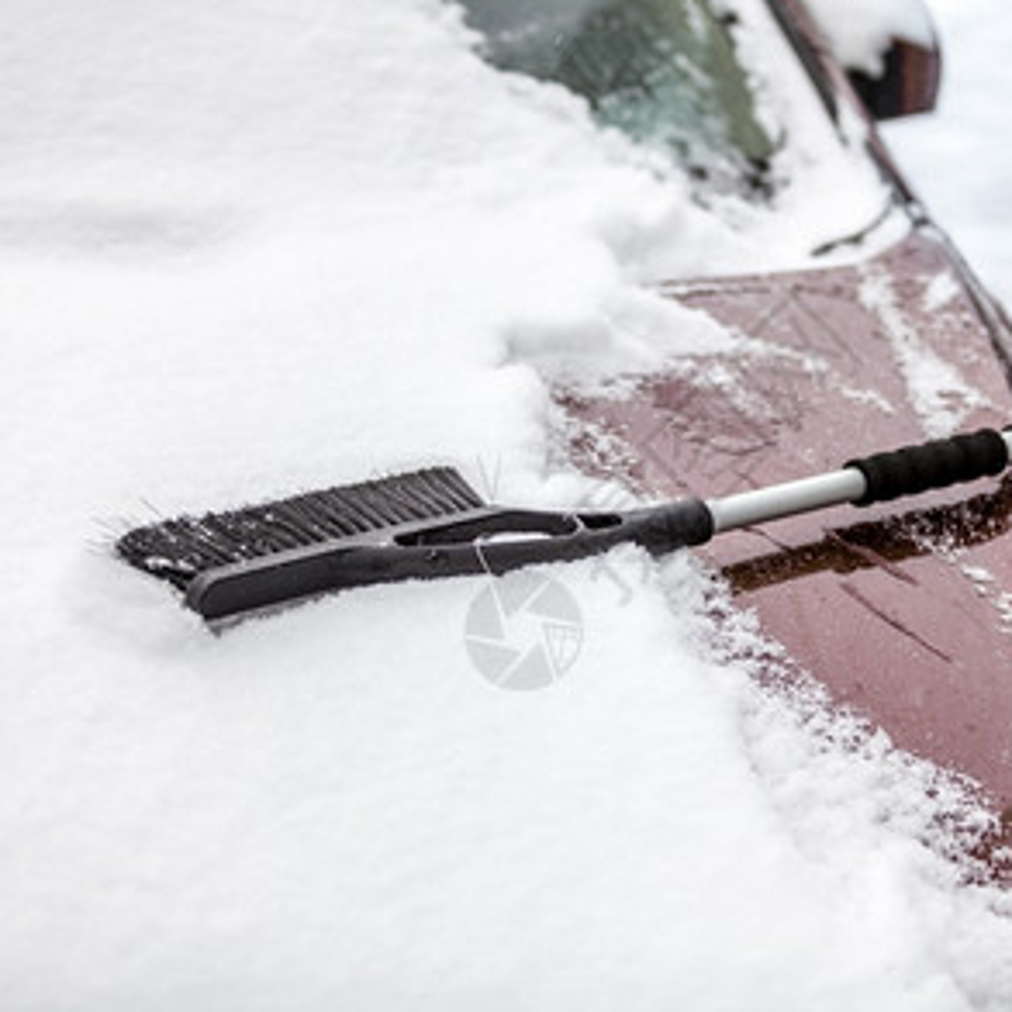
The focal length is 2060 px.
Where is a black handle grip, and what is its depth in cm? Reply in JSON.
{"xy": [930, 464], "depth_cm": 120.3}
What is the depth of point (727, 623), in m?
1.096
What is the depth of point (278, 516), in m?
1.068
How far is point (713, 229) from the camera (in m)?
1.438
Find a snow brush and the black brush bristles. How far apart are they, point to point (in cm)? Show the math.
Snow brush: pixel (533, 540), depth ≈ 109.1 cm
Black brush bristles: pixel (291, 523), depth ≈ 106.5 cm
Offset across the image ≈ 12.4 cm
Depth offset = 109.1 - 106.5 = 2.6 cm
Total distance = √(offset across the image² + depth offset²) = √(12.4² + 2.6²) = 12.7 cm
